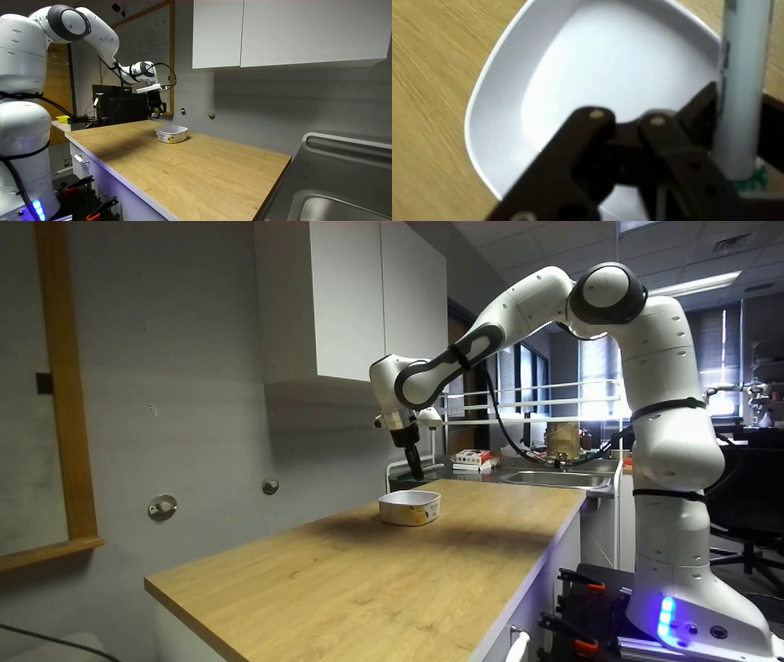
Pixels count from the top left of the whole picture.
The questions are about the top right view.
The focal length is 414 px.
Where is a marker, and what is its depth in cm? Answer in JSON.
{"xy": [746, 40], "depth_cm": 12.9}
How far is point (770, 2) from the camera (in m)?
0.130
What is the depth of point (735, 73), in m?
0.131
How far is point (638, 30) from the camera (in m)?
0.309
